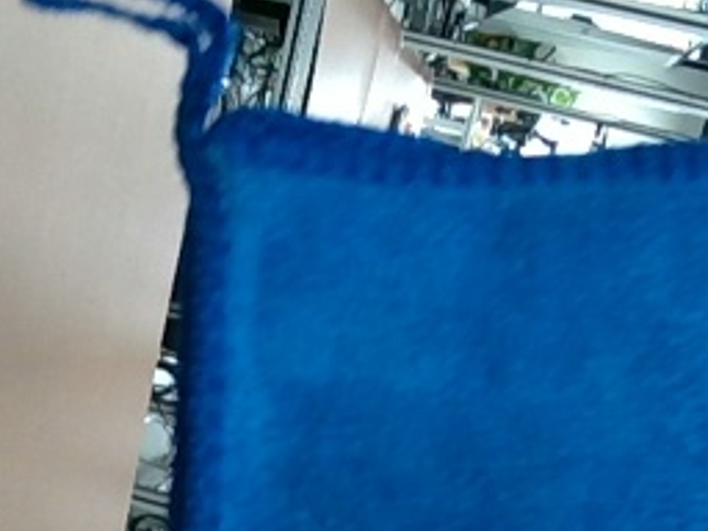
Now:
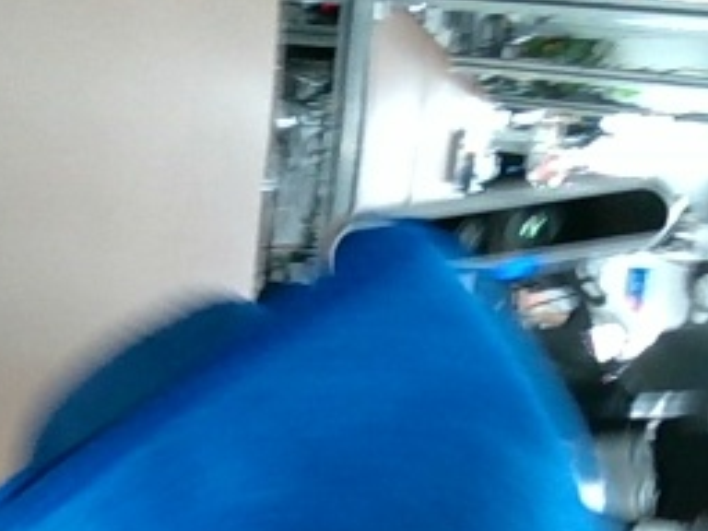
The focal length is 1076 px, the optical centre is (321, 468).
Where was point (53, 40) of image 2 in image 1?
out of view
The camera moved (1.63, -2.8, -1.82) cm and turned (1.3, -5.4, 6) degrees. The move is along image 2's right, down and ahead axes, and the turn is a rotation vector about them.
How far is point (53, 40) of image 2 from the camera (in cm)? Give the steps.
Match in image 1: out of view, so can't triangulate
Depth ≈ 87.3 cm
